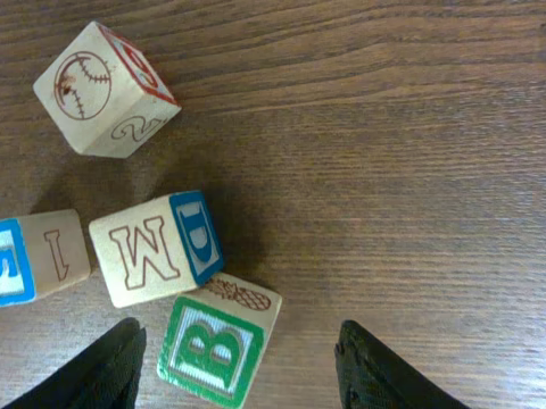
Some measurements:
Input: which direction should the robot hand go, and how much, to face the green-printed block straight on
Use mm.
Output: 7 millimeters to the left, 14 millimeters down.
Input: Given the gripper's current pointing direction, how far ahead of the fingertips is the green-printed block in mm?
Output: 13 millimeters.
